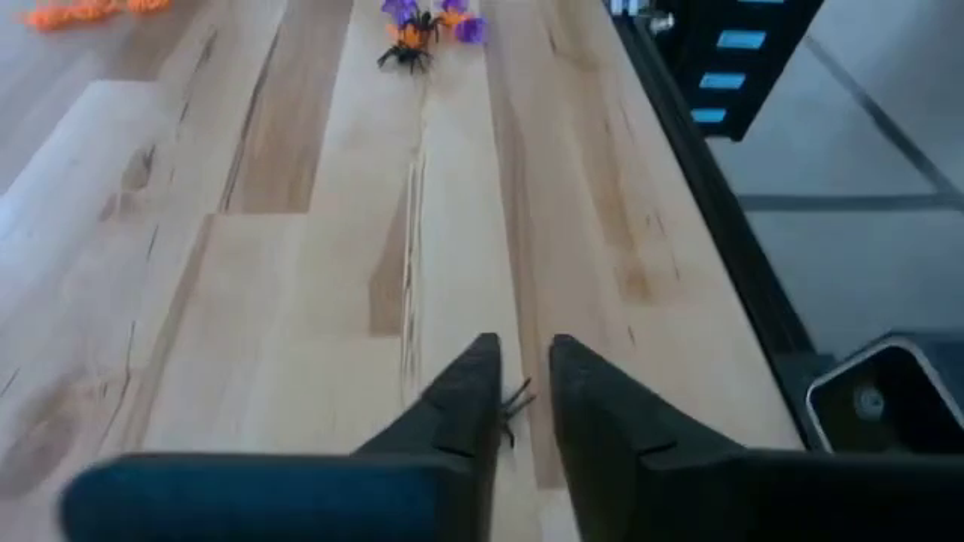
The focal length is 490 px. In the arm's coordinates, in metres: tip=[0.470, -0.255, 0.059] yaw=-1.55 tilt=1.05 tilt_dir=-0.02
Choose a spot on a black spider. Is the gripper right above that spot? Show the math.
Black spider: pixel (514, 407)
Spot straight below the gripper: (503, 461)
Offset right in the image ~ 0.004 m
Offset up in the image ~ 0.018 m
Image right, in the arm's axes = (cos(yaw), sin(yaw)) = (cos(-1.55), sin(-1.55)) = (0.021, -1.000)
Image up, in the arm's axes = (-sin(yaw), cos(yaw)) = (1.000, 0.021)
Move = offset right * image right + offset up * image up = 0.004 * (0.021, -1.000) + 0.018 * (1.000, 0.021) = (0.018, -0.004) m
Goal = tip + move = (0.470, -0.255) + (0.018, -0.004) = (0.488, -0.259) m
Distance to move = sqrt(0.018**2 + (-0.004)**2) = 0.018 m
Lined up (within 0.02 m)? 0.018 < 0.02, so yes
